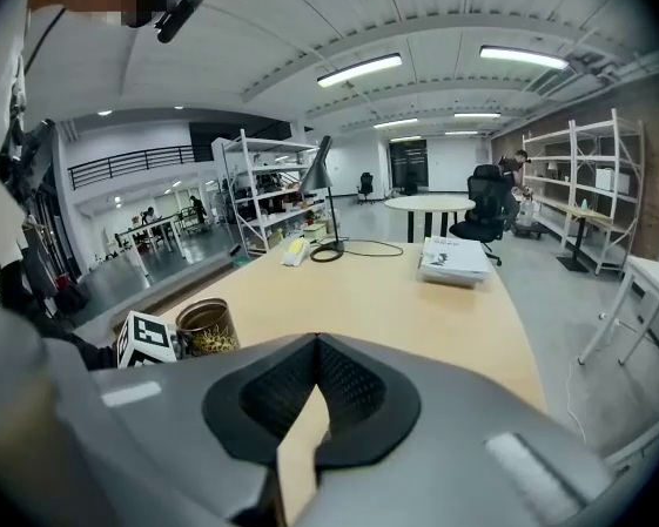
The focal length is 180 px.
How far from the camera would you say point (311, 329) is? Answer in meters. About 0.418m.
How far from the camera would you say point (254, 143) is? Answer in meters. About 2.092m.
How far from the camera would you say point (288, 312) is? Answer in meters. About 0.479m.
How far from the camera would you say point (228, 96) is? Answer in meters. About 1.816m.
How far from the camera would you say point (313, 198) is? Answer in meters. About 3.434m.
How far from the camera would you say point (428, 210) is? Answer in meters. About 1.407m.
